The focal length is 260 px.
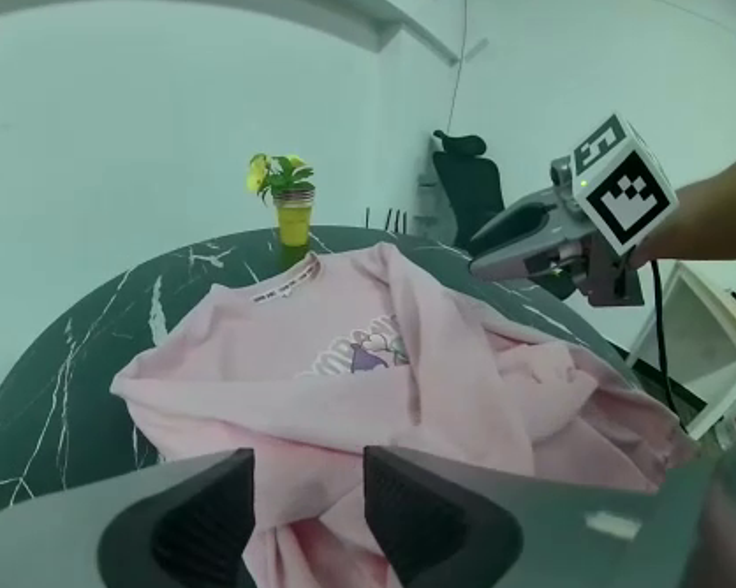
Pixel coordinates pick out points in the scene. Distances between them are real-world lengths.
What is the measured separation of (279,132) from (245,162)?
0.552ft

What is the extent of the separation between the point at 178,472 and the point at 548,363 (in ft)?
1.104

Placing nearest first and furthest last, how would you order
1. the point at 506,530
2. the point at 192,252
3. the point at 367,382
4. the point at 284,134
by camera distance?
the point at 506,530 → the point at 367,382 → the point at 192,252 → the point at 284,134

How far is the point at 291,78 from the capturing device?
2.457ft

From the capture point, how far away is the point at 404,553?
6.2cm

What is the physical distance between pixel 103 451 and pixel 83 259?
61.1cm

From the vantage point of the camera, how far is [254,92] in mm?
666

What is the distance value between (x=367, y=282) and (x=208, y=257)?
277 mm

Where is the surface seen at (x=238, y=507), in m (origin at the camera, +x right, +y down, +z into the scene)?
(-0.040, 0.073, 0.066)

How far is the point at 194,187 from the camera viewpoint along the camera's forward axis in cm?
62.5

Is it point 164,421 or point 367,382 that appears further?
point 367,382

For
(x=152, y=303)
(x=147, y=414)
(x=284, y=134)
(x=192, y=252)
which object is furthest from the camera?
(x=284, y=134)

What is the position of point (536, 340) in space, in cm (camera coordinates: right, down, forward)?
(19.8, 5.0, 29.7)

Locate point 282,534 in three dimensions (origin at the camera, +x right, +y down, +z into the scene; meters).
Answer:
(-0.041, 0.134, 0.109)

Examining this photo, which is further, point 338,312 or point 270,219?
point 270,219

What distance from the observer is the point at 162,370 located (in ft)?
0.558

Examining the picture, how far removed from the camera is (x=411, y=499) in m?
0.063

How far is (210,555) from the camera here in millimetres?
46

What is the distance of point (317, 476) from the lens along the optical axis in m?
0.144

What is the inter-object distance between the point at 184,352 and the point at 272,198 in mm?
307

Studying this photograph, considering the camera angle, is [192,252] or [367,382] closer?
[367,382]

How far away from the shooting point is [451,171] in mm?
1373

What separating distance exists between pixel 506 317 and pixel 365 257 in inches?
8.31
